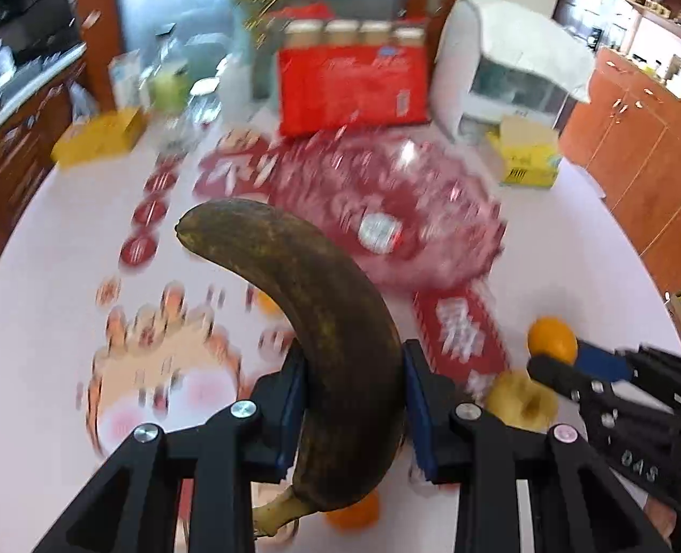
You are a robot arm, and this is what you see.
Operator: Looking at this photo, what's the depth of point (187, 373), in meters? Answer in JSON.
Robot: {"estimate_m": 0.287}
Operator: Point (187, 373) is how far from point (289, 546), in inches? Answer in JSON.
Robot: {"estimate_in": 7.4}
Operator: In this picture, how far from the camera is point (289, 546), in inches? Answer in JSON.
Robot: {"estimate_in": 8.1}
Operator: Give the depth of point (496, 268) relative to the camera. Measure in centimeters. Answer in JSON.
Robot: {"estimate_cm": 40.4}
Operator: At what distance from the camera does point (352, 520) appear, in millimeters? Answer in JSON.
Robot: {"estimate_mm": 225}
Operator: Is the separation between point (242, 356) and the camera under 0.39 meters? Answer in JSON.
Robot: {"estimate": true}
